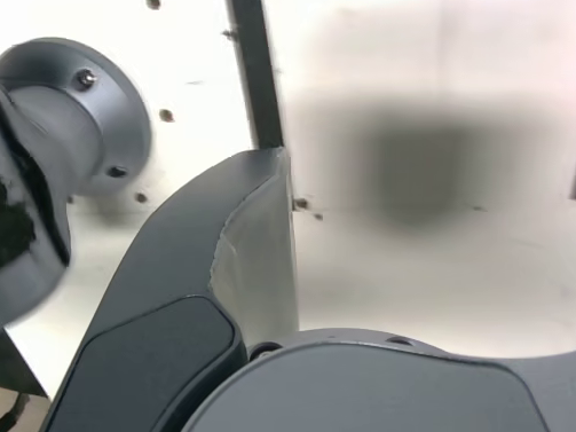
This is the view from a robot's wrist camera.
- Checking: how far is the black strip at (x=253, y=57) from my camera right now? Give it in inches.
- It's 9.7 inches away.
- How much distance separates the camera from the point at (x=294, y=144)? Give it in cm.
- Roughly 27.5 centimetres from the viewpoint.
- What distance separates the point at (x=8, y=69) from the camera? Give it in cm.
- It's roughly 25.3 centimetres from the lens.
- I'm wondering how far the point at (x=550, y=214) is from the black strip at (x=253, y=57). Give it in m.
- Somewhere around 0.204 metres.
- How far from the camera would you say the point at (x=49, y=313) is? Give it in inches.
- Somewhere near 16.2 inches.
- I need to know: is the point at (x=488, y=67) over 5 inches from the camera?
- yes
